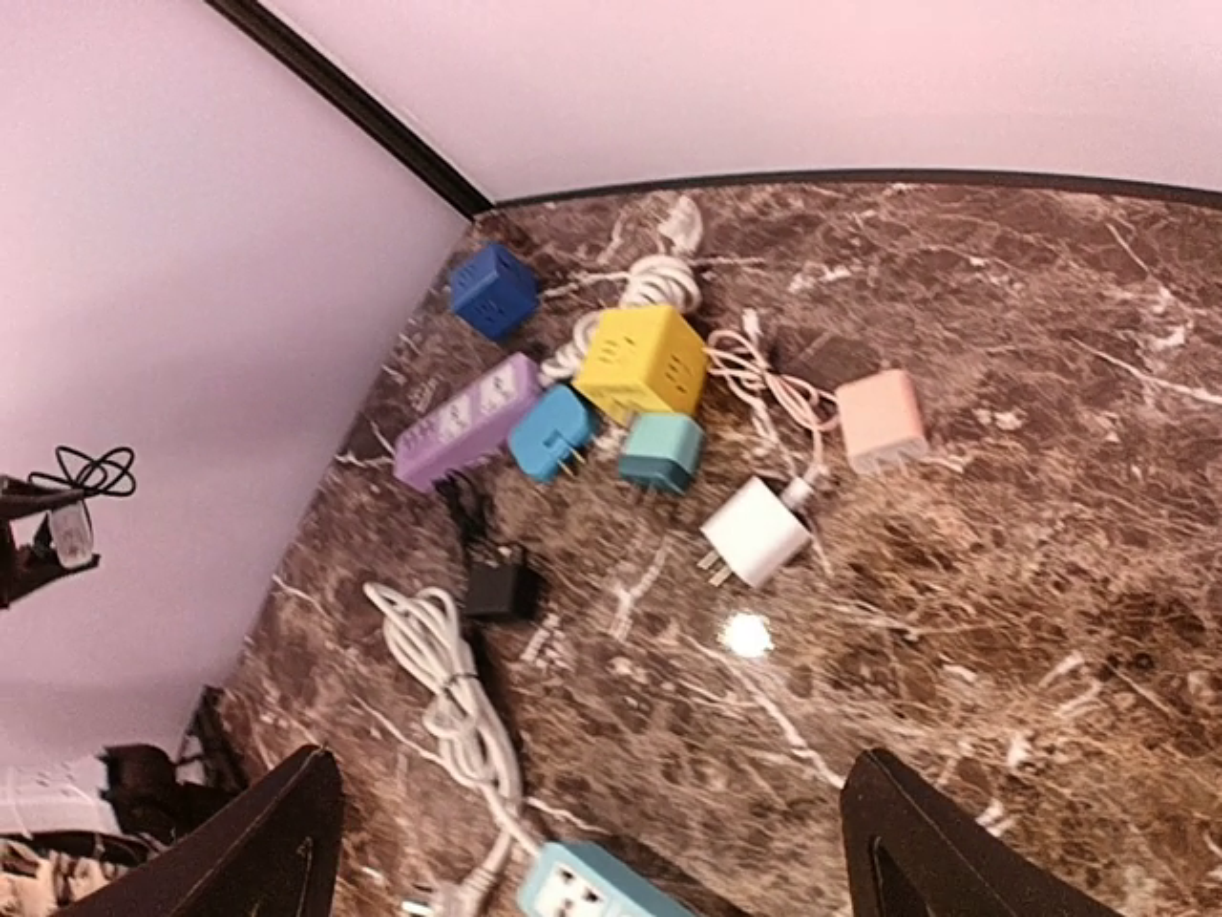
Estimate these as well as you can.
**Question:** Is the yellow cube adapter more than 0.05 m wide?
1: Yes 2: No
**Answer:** 1

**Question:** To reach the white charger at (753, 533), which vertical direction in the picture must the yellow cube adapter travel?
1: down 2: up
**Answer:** 1

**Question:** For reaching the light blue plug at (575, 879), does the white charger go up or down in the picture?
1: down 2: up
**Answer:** 1

